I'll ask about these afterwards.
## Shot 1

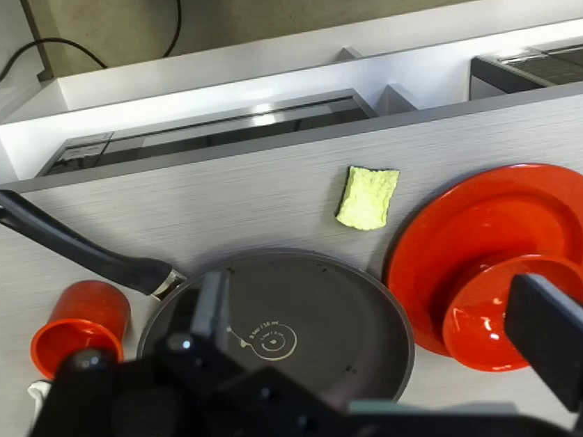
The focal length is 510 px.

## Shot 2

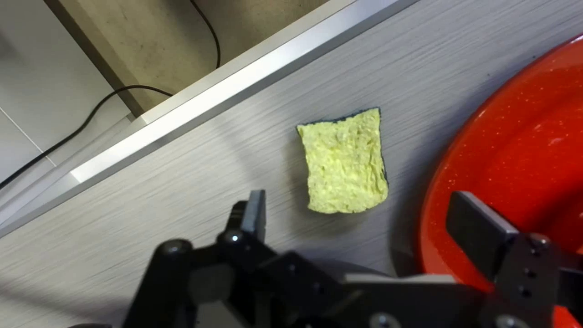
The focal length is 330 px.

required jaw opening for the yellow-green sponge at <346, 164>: 1.9 inches
